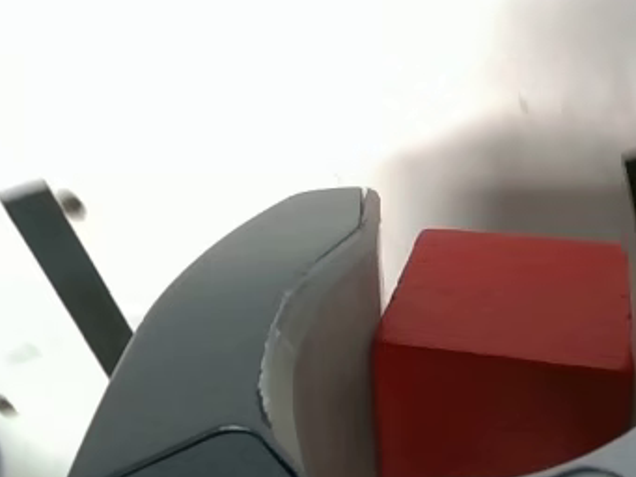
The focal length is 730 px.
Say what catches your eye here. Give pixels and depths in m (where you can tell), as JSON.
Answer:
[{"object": "thin black strip", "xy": [66, 272], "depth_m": 0.255}, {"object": "red cube", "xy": [504, 358]}]

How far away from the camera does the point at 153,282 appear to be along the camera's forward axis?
24.9cm

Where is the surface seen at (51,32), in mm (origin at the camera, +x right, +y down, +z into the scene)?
(-76, -59, 217)

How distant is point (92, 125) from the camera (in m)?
0.228

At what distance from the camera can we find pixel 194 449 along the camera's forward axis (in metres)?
0.073

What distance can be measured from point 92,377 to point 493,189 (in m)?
0.163

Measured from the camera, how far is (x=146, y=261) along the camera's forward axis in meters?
0.246

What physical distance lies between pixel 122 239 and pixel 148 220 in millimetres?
13

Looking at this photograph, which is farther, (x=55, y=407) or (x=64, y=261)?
(x=55, y=407)

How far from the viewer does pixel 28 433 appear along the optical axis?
0.296 metres

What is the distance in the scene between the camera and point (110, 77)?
0.718 ft

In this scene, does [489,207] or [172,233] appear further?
[172,233]

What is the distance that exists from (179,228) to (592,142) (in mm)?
128

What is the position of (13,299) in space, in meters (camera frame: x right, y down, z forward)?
(-0.107, 0.022, 0.266)

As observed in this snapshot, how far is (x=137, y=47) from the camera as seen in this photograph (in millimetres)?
213

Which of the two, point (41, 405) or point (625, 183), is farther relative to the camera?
point (41, 405)

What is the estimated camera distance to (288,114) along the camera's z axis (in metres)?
0.211

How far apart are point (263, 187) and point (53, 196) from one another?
7.2 cm
